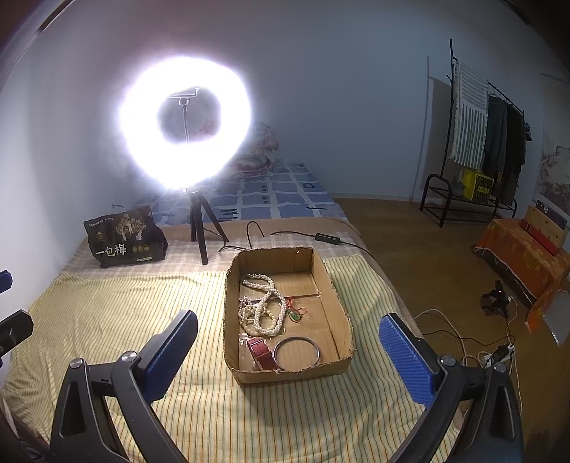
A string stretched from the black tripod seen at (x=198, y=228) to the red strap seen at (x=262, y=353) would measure 36 cm.
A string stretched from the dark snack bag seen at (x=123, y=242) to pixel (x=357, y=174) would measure 183 cm.
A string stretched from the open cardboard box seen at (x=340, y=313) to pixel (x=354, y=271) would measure 18 cm.
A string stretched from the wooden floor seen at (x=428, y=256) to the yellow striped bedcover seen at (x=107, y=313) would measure 150 cm.
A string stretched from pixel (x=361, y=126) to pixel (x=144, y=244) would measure 178 cm.
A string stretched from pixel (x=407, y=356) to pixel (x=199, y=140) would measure 50 cm.
